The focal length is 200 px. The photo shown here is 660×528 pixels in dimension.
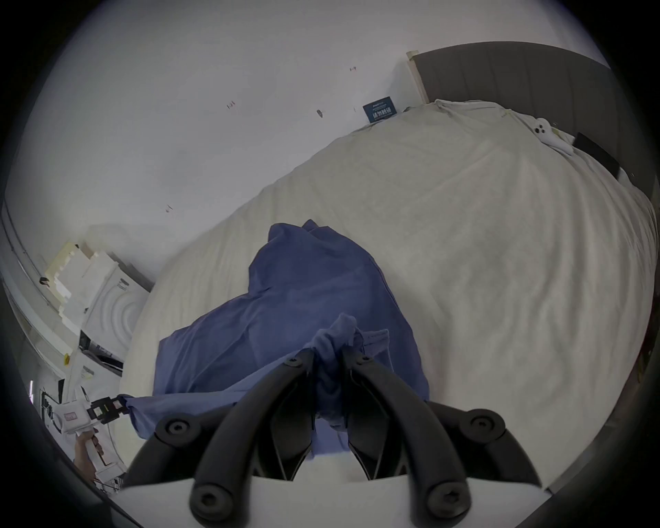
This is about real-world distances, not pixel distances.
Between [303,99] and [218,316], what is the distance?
986mm

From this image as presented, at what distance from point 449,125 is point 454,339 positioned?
632 mm

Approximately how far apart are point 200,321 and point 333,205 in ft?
1.338

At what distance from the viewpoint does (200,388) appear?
25.2 cm

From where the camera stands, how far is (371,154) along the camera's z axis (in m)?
0.531

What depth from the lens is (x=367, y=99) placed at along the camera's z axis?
772mm

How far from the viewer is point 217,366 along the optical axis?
27.2cm

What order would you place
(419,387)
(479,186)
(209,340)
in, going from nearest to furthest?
(419,387), (479,186), (209,340)

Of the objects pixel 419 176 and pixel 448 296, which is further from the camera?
pixel 419 176

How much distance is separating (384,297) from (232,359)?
0.849ft

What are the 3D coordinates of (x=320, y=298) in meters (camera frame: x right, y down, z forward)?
(-0.014, 0.048, 0.274)

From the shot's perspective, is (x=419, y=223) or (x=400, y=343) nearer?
(x=400, y=343)

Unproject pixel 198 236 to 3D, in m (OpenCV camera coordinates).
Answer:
(-0.806, -0.173, 1.017)

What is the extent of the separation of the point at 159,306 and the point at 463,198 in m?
1.083

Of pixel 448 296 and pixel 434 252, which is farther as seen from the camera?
pixel 434 252

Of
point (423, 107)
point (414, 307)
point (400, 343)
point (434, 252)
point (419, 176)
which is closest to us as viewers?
point (400, 343)

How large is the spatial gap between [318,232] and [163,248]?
1.246 m

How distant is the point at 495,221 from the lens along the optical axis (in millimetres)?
218

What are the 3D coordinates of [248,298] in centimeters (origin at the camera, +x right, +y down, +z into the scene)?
(-15.1, 6.3, 33.6)

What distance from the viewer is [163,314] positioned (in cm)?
55.6

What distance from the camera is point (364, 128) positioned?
2.591 ft

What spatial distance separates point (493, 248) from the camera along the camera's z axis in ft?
0.661

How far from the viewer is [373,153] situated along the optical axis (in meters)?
0.533
